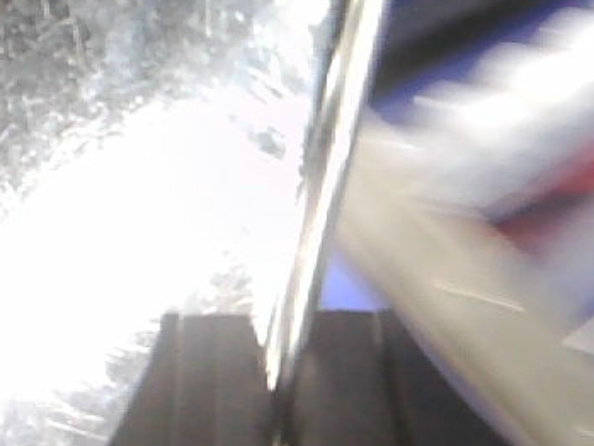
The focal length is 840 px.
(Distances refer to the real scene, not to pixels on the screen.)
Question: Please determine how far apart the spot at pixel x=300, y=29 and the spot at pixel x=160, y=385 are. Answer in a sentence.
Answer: As the crow flies, the spot at pixel x=300, y=29 to the spot at pixel x=160, y=385 is 65 mm.

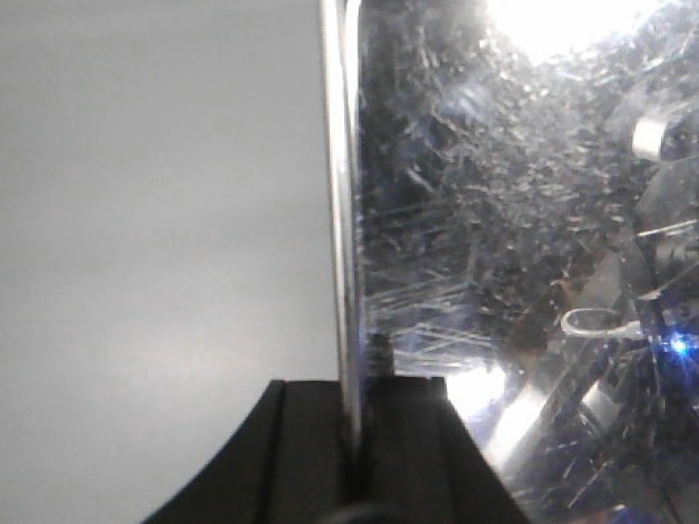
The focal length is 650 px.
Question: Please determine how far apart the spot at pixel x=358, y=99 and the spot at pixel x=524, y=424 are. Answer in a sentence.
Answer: As the crow flies, the spot at pixel x=358, y=99 to the spot at pixel x=524, y=424 is 92 mm.

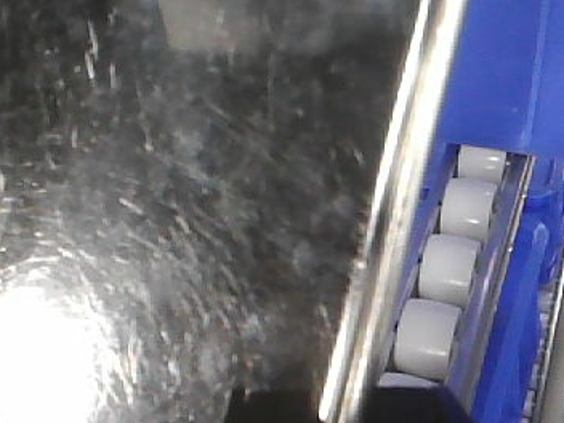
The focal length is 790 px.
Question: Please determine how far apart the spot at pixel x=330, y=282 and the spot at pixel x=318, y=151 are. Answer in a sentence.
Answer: As the crow flies, the spot at pixel x=330, y=282 to the spot at pixel x=318, y=151 is 25 mm.

